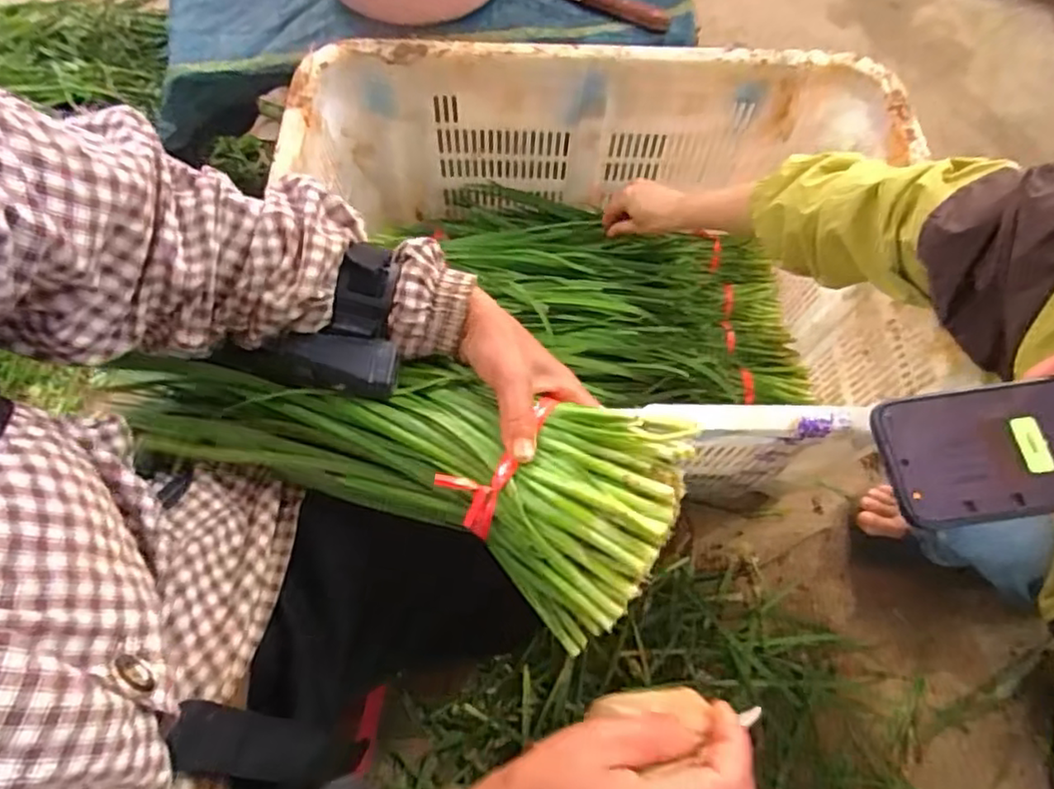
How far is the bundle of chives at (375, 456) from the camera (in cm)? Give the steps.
Opposite edges: (104, 385), (673, 531)
Physical span ≈ 37.7 cm
Apparent span = √((673 − 104)² + (531 − 385)²) = 587 px
Focal length ≈ 640 px
Distance from the camera = focal length × physical span / apparent span = 640 × 37.7 / 587 = 41.1 cm
